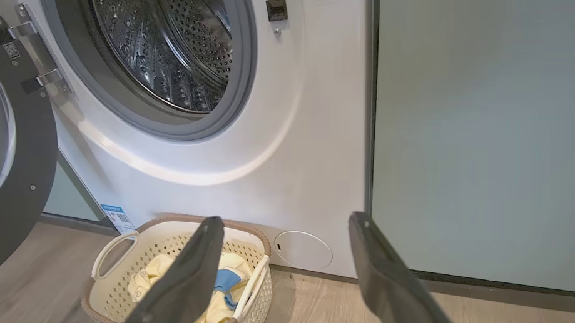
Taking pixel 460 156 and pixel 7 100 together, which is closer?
pixel 460 156

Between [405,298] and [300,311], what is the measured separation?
547 millimetres

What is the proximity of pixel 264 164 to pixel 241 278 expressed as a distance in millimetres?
189

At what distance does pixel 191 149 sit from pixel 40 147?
0.25m

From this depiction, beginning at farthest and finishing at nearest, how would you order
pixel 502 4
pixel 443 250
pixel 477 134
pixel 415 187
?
pixel 443 250, pixel 415 187, pixel 477 134, pixel 502 4

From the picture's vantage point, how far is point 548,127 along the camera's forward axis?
31.8cm

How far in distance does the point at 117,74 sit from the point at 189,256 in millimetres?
560

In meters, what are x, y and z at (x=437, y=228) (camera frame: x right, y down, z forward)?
(0.218, 0.097, 0.438)

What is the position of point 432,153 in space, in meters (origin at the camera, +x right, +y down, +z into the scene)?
(0.177, -0.010, 0.374)

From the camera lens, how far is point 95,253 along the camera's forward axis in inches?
30.88

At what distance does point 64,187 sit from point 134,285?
0.34 meters

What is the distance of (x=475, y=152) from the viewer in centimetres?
35.7

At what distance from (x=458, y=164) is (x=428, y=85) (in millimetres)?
110

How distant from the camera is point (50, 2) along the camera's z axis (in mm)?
435

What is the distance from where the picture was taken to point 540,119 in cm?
31.6

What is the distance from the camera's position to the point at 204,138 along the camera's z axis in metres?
0.50

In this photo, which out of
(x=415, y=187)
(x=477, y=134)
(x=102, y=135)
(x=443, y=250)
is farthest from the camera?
(x=102, y=135)

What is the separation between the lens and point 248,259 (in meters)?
0.54

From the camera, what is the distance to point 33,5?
0.45m

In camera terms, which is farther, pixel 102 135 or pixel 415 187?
pixel 102 135

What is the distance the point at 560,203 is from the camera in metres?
0.36

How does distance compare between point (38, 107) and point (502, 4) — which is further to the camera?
point (38, 107)

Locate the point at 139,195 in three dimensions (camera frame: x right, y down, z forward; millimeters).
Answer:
(-302, 69, 624)
